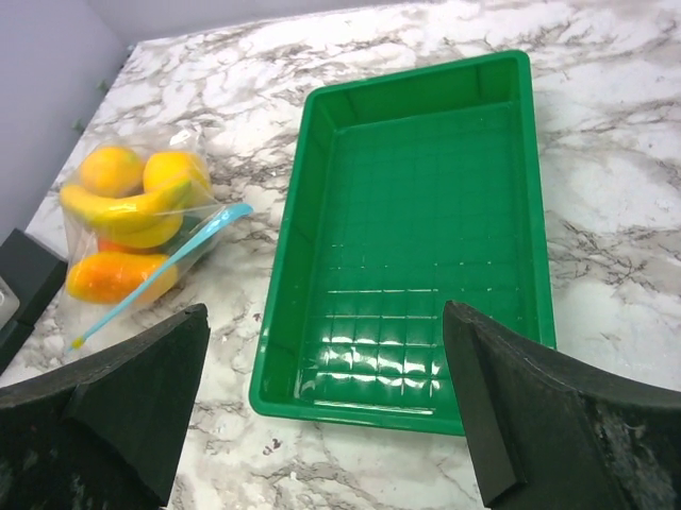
Operator: the green tray at (415, 213) how wide
(Unit: mm)
Robot: 246 millimeters.
Operator: please estimate depth for the green tray at (415, 213)
(Unit: mm)
Robot: 451 millimeters.
Operator: camera to the food at (110, 172) distance pls
(Unit: mm)
Robot: 463 millimeters.
Operator: Any idea how far the green tray at (415, 213) is from the food at (110, 172) (mm)?
Robot: 342 millimeters.
